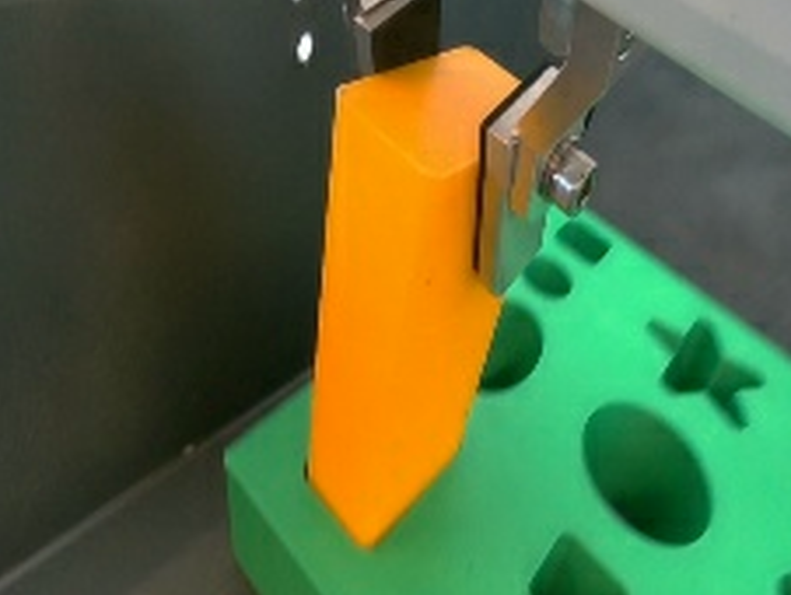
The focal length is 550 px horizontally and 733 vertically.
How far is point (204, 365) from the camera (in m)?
0.241
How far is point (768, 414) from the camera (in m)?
0.245
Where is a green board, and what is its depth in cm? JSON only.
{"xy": [575, 551], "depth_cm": 19.2}
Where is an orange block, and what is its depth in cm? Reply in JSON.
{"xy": [407, 320], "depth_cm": 12.8}
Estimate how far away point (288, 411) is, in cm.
20.6
